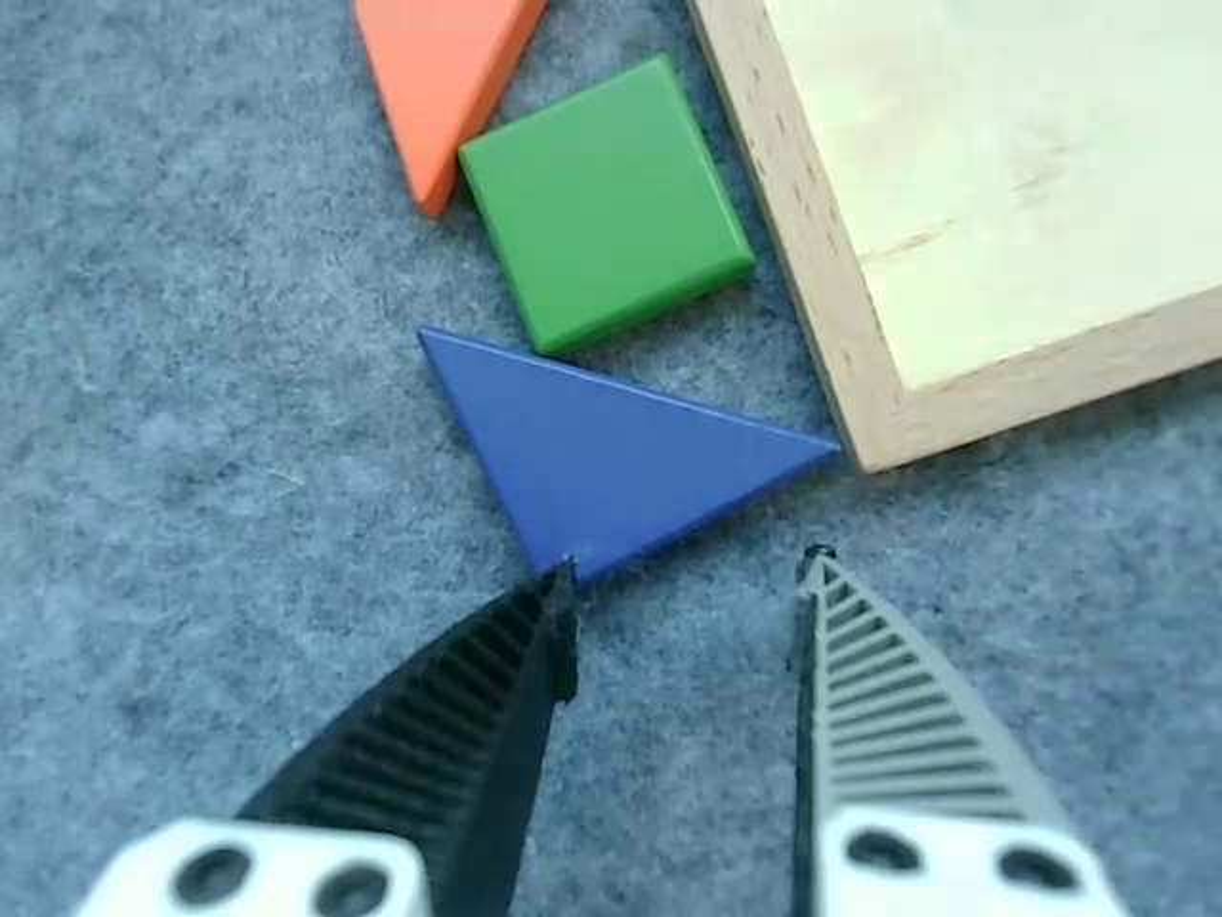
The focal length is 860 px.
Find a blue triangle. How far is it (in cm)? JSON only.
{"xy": [604, 469], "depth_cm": 12.4}
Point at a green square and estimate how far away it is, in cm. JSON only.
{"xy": [600, 191], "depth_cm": 12.7}
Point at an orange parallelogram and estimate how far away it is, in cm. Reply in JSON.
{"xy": [443, 56], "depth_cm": 13.1}
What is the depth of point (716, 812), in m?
0.127
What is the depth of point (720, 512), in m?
0.123
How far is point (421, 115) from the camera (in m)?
0.131
